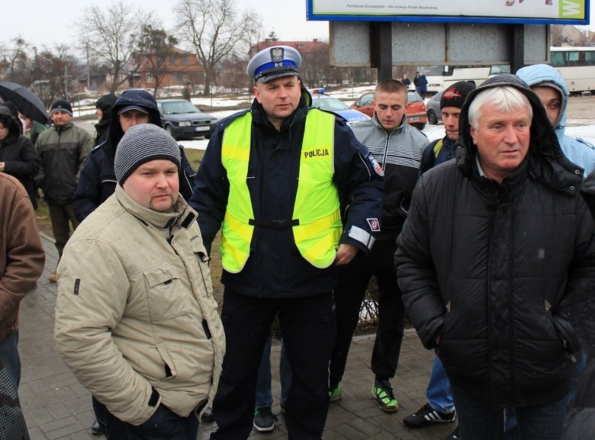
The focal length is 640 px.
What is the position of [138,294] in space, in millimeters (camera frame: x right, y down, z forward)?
(-602, 283, 2434)

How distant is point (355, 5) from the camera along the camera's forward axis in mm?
6164

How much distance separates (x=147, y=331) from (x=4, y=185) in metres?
1.19

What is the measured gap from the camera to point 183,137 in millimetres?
23312

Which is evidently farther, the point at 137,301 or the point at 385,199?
the point at 385,199

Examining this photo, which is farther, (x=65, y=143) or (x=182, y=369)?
(x=65, y=143)

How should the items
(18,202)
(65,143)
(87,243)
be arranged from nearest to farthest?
(87,243) → (18,202) → (65,143)

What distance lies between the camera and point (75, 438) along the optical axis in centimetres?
384

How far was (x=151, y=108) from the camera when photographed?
4.00 meters

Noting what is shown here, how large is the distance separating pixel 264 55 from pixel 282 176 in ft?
2.28

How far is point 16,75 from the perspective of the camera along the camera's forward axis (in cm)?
3117

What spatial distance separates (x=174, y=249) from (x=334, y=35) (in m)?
4.07

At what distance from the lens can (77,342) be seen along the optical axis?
2291mm

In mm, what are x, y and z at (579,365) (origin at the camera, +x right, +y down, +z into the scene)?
(1361, 702, 3102)

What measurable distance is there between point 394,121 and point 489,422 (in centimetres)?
204

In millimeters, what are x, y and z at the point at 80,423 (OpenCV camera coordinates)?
(-1354, 1273, 4008)

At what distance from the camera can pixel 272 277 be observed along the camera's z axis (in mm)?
3270

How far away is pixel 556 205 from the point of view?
2479 millimetres

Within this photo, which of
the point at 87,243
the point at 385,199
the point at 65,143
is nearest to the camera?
the point at 87,243

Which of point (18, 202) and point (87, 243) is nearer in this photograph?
point (87, 243)

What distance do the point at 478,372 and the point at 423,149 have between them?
6.15ft

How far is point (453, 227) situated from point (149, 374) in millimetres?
1326

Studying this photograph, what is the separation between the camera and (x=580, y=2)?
7414mm
